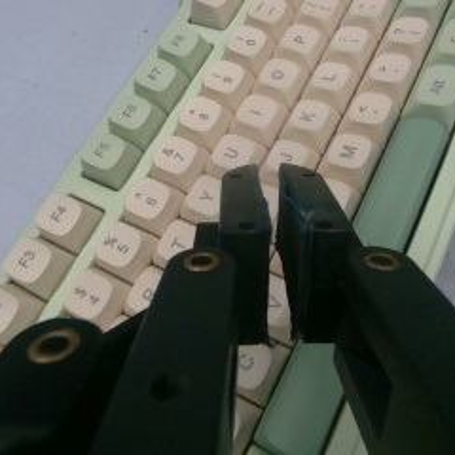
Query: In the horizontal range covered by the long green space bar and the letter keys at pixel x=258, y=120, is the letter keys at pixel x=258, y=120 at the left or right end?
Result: left
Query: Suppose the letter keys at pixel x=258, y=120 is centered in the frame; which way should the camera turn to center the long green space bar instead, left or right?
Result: right
